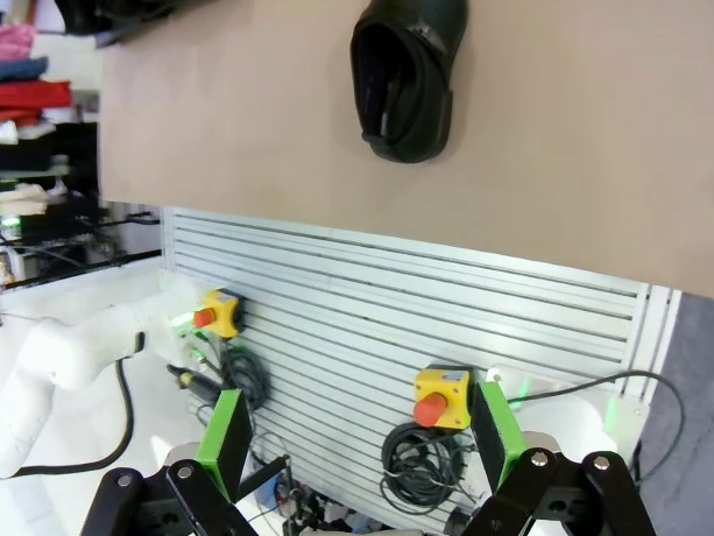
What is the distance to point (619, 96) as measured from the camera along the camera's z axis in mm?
311

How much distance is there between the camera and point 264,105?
541 mm

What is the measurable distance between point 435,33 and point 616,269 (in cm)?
27.4

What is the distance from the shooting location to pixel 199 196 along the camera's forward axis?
65.5cm

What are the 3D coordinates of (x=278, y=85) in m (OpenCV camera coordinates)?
(-0.103, -0.242, 0.521)

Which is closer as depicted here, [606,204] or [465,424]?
[606,204]

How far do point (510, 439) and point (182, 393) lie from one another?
3.720 ft

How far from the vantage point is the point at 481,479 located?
59.8 cm

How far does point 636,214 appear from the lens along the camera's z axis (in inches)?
12.83

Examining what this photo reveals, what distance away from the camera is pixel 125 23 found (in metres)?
0.609

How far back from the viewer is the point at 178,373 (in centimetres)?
103.1

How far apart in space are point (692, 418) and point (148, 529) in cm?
148.0

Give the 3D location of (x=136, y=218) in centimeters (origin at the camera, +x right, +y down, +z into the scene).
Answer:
(-131.8, -30.0, 229.7)

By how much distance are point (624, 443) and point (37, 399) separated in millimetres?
926

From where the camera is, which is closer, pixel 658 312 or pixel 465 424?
pixel 658 312

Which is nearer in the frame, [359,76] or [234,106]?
[359,76]

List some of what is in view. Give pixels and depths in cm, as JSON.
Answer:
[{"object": "slatted aluminium panel", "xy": [424, 325], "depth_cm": 63.1}]

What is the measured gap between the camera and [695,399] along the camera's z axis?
96.5 cm
